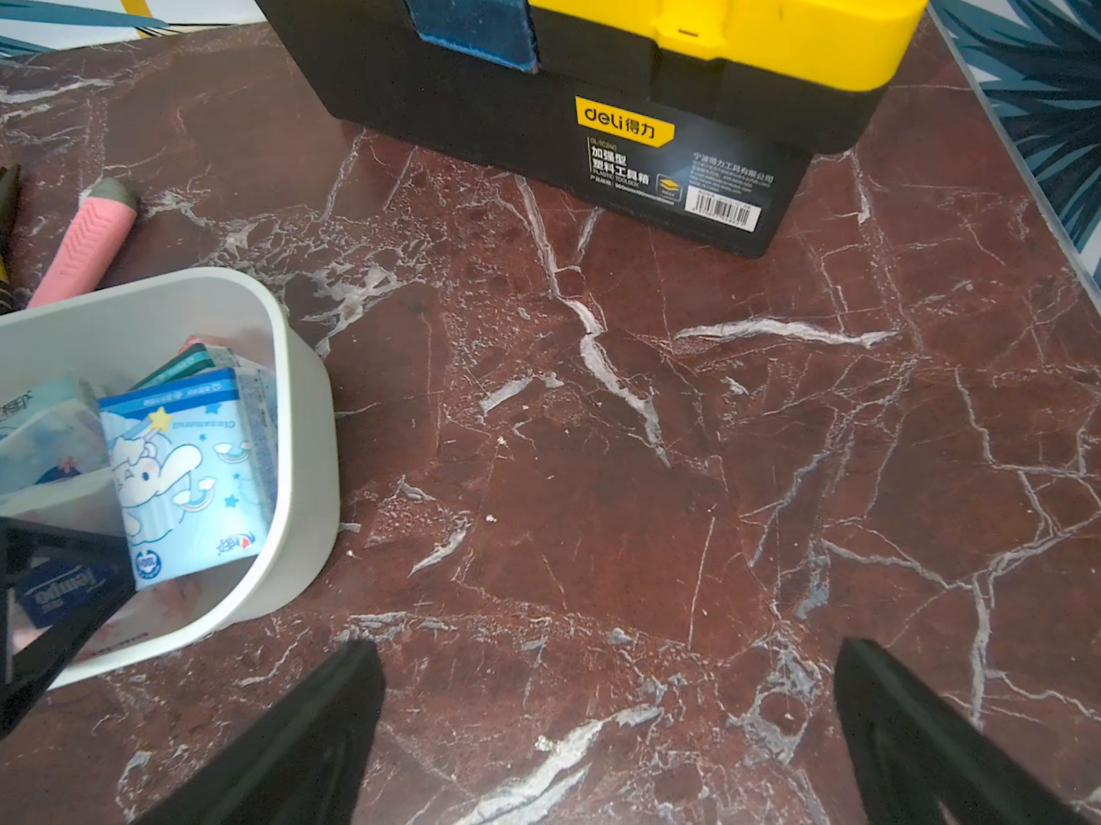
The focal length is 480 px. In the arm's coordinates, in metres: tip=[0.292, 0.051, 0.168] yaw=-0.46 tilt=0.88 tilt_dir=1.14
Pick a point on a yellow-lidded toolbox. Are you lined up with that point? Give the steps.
Yellow-lidded toolbox: pixel (674, 9)
Going straight down, the gripper lands at: (615, 637)
Offset right in the image ~ 0.023 m
Offset up in the image ~ 0.204 m
Image right, in the arm's axes = (cos(yaw), sin(yaw)) = (cos(-0.46), sin(-0.46)) = (0.896, -0.444)
Image up, in the arm's axes = (-sin(yaw), cos(yaw)) = (0.444, 0.896)
Move = offset right * image right + offset up * image up = 0.023 * (0.896, -0.444) + 0.204 * (0.444, 0.896) = (0.111, 0.173) m
Goal = tip + move = (0.292, 0.051) + (0.111, 0.173) = (0.403, 0.224) m
Distance to move = sqrt(0.111**2 + 0.173**2) = 0.206 m
Lined up (within 0.02 m)? 0.206 >= 0.02, so no
